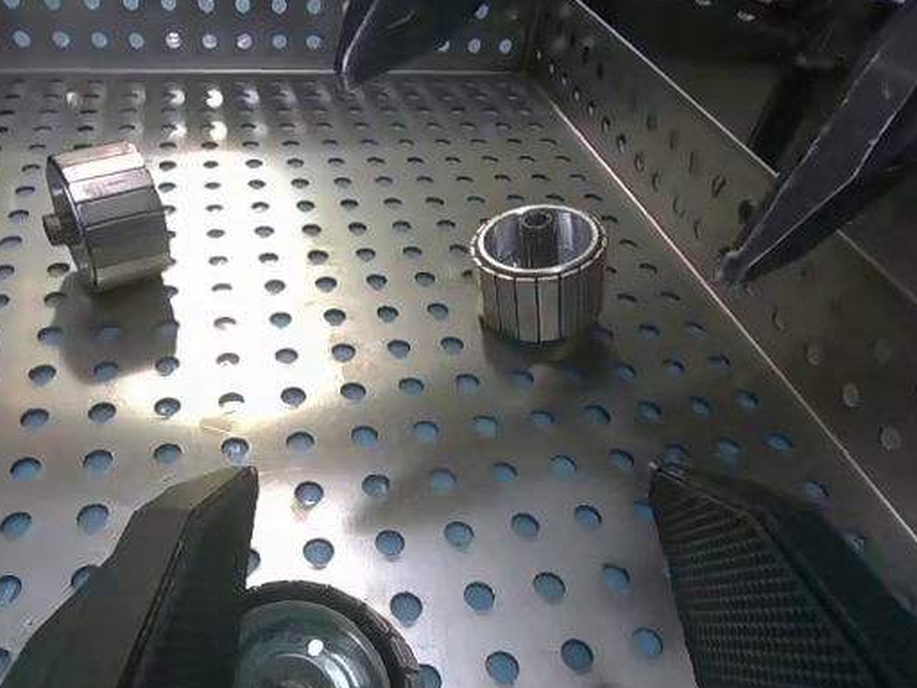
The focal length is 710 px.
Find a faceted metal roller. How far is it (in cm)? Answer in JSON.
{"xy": [538, 255], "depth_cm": 19.3}
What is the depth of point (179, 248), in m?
0.215
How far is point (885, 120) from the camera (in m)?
0.092
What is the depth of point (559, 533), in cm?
15.1
